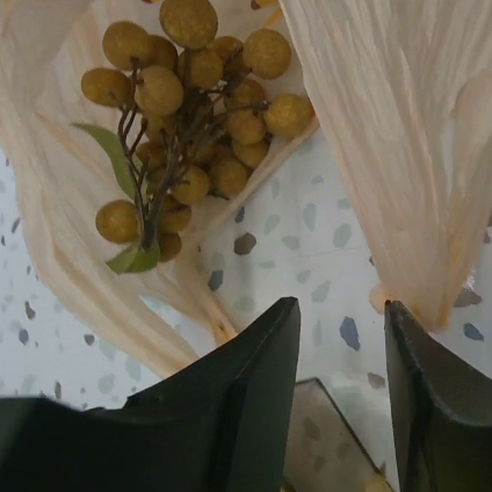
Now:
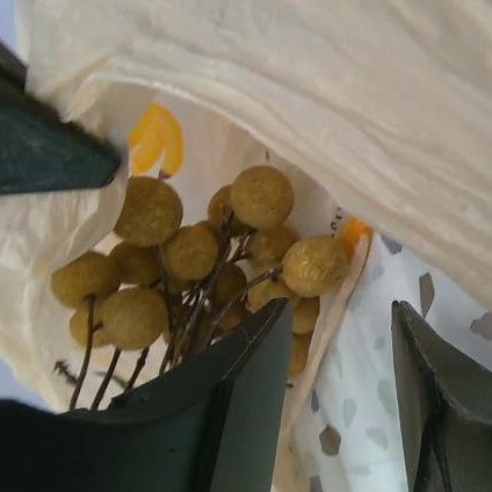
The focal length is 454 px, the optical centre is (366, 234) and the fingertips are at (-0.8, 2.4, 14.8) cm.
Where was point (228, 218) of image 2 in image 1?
[234, 55]
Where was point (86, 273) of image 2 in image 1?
[141, 41]
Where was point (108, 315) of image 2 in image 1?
[150, 77]
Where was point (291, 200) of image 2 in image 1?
[287, 66]
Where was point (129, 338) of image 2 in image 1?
[159, 101]
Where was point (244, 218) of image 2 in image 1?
[249, 62]
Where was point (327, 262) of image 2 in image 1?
[302, 112]
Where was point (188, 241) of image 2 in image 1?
[210, 58]
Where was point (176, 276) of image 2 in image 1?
[191, 79]
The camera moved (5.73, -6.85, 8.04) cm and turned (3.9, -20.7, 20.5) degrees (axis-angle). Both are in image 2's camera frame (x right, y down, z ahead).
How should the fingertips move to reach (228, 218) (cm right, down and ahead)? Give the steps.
Match in image 1: (234, 55)
Lens distortion: small
Without the rotation = (234, 55) rotated by (-3.9, 20.7, -20.5) degrees = (355, 123)
Disparity in x = 355 − 228 = 127 px
Pixels from centre = 355 − 366 = -11 px
Depth = (focal length × move right − pixels from centre × move ahead) ÷ disparity = (454 × 5.73 − (-11) × 8.04) ÷ 127 = (2601.42 − (-88.44)) ÷ 127 = 2689.86 ÷ 127 = 21.2 cm
Right of the camera = (x − centre x) × depth ÷ focal length = (228 − 366) × 21.2 ÷ 454 = -6.4 cm
Down from the camera = (y − centre y) × depth ÷ focal length = (218 − 234) × 21.2 ÷ 454 = -0.7 cm
Offset = (right, down, depth) − fingertips = (-6.4, -0.7, 21.2) − (-0.8, 2.4, 14.8) = (-5.6, -3.1, 6.4) cm
Between the fingers? no
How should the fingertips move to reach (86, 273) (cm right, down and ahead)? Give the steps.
Match in image 1: (141, 41)
Lens distortion: small
Without the rotation = (141, 41) rotated by (-3.9, 20.7, -20.5) degrees = (281, 147)
Disparity in x = 281 − 86 = 195 px
Pixels from centre = 281 − 366 = -85 px
Depth = (focal length × move right − pixels from centre × move ahead) ÷ disparity = (454 × 5.73 − (-85) × 8.04) ÷ 195 = (2601.42 − (-683.4)) ÷ 195 = 3284.82 ÷ 195 = 16.8 cm
Right of the camera = (x − centre x) × depth ÷ focal length = (86 − 366) × 16.8 ÷ 454 = -10.4 cm
Down from the camera = (y − centre y) × depth ÷ focal length = (273 − 234) × 16.8 ÷ 454 = 1.4 cm
Offset = (right, down, depth) − fingertips = (-10.4, 1.4, 16.8) − (-0.8, 2.4, 14.8) = (-9.6, -1.0, 2.0) cm
Between the fingers? no
